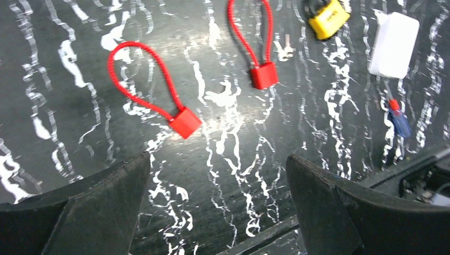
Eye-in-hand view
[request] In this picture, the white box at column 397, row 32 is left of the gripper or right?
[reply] Right.
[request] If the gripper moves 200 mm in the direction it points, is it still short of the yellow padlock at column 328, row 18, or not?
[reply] Yes.
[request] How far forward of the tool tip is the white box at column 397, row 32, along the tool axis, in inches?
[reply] ~12.0 in.
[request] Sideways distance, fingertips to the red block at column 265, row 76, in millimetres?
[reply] Right by 66 mm.
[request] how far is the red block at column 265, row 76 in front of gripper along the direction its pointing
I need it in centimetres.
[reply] ~18.6 cm.
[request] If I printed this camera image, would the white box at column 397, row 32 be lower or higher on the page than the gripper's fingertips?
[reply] Higher.
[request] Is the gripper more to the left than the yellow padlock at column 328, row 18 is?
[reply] Yes.
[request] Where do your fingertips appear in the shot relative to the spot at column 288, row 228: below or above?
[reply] Above.
